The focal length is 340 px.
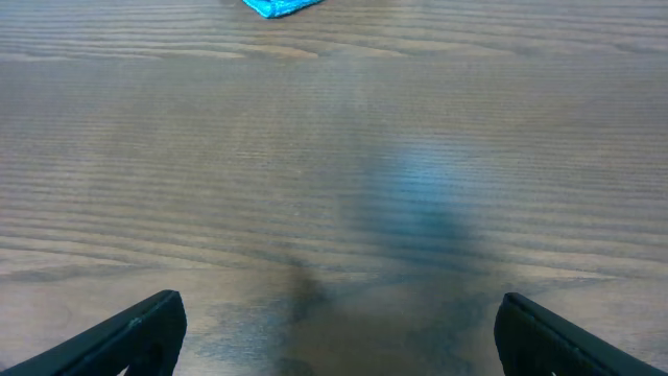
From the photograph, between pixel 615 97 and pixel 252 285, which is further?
pixel 615 97

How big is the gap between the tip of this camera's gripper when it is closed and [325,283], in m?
0.091

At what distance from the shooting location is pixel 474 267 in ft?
0.608

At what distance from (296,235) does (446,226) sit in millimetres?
88

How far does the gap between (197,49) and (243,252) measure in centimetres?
19.3

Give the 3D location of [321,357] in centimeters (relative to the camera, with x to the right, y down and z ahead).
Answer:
(-0.7, 8.3, 16.7)

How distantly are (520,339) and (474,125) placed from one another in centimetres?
17.9

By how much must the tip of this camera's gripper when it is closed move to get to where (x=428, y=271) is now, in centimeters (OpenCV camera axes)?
(5.1, 1.1, 9.0)

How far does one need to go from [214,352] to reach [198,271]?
4.5 cm

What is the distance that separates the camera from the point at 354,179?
0.217 meters

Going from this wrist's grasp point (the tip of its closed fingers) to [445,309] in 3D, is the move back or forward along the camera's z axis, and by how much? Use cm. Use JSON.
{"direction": "forward", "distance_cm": 8.0}

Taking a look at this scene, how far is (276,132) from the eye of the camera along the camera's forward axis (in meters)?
0.239

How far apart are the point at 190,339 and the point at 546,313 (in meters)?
0.164

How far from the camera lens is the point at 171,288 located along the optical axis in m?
0.187

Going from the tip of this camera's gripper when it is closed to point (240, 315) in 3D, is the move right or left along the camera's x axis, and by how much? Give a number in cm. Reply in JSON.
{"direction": "left", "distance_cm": 5.0}

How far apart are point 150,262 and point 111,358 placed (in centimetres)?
14.3

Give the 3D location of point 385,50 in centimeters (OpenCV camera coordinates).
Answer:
(4.0, -11.3, 27.8)

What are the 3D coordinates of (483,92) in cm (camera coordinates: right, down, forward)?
(10.9, -7.1, 25.0)

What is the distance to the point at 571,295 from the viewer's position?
0.577 feet

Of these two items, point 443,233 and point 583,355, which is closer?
point 583,355

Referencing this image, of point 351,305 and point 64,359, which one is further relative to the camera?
point 351,305

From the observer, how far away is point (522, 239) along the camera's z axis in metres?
0.192

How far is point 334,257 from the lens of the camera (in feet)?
0.630

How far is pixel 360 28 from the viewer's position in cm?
29.3

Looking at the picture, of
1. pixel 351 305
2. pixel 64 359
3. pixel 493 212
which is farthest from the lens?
pixel 493 212

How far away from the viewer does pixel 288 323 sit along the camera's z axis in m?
0.175

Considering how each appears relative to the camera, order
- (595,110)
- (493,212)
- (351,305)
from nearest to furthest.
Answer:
1. (351,305)
2. (493,212)
3. (595,110)
